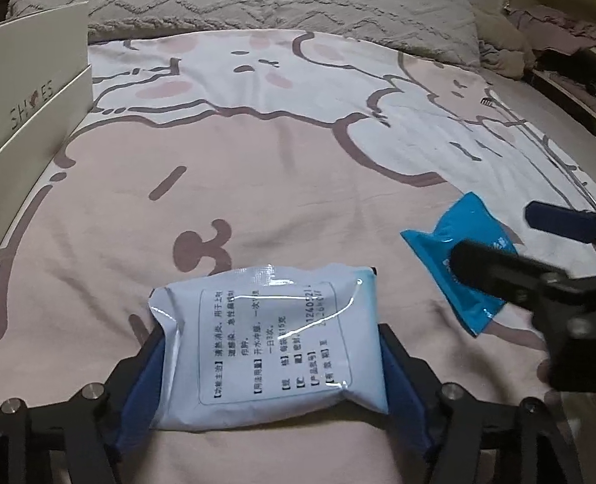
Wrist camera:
<question>Can you tell me which is farther away, the pink cartoon bedspread @ (x=273, y=164) or the blue packet @ (x=434, y=244)?</question>
<answer>The pink cartoon bedspread.</answer>
<question>Could you check which is nearer to the camera, point (x=236, y=130) or the white medicine packet @ (x=268, y=345)?</question>
<answer>The white medicine packet @ (x=268, y=345).</answer>
<question>For this image, determine the depth of point (x=334, y=242).</question>
<answer>6.0 inches.</answer>
